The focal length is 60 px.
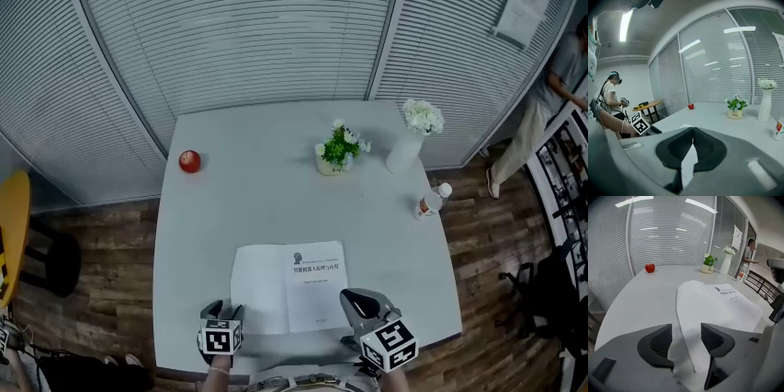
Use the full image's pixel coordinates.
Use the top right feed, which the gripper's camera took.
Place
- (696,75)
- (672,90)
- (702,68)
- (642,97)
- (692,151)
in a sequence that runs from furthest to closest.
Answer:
(642,97) > (672,90) > (696,75) > (702,68) > (692,151)

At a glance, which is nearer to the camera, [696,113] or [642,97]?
[696,113]

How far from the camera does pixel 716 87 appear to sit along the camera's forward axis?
2.579 feet

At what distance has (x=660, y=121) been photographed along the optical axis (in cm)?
57.5

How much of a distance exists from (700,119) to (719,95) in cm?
53.6

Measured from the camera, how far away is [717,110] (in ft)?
1.928

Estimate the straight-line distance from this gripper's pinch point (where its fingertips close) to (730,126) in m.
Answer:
0.371

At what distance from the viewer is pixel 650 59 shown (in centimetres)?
221.2

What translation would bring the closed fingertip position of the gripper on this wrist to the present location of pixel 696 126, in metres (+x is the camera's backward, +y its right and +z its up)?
(-0.295, 0.066, -0.160)

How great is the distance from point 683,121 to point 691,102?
2.349 feet

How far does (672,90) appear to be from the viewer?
61.17 inches

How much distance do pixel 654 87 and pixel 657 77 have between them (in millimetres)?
594

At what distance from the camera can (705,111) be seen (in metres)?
0.617

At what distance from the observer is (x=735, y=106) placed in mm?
329

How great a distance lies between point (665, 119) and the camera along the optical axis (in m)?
0.593

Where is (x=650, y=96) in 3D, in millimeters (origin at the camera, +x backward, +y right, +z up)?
(-2715, -1779, 89)

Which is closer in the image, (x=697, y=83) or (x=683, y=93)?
(x=697, y=83)

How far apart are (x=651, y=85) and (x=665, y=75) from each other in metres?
1.517

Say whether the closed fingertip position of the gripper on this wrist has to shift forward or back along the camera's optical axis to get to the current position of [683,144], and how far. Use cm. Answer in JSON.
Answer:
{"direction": "back", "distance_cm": 2.9}

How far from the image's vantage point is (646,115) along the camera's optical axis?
265.3 centimetres

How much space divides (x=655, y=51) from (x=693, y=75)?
2.153m

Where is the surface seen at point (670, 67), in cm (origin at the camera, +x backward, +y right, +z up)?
(-138.5, -40.1, 77.8)

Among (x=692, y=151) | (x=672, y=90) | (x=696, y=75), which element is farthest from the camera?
(x=672, y=90)

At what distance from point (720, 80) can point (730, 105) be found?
1.617 ft

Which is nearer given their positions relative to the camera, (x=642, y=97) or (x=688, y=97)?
(x=688, y=97)

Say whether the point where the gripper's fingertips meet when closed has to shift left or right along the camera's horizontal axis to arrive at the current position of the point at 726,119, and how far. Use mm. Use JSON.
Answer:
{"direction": "right", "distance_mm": 316}

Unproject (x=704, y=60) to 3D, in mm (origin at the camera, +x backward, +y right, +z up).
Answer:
(-797, 283, 616)
